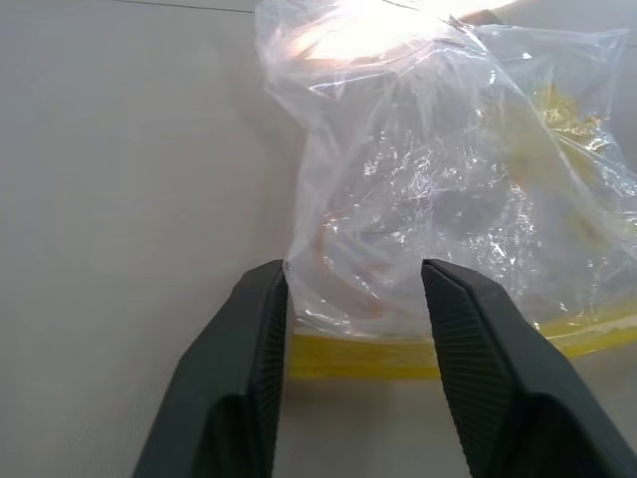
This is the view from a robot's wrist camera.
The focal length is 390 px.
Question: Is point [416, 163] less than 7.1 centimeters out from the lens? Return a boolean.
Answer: false

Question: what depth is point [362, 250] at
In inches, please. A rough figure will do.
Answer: It's roughly 4 inches from the lens.

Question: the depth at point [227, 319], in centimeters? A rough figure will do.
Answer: That's 7 centimeters.

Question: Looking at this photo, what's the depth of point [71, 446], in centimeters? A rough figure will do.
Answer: That's 8 centimeters.

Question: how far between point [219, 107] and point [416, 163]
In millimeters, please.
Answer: 75 millimeters

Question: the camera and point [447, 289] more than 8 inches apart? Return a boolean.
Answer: false

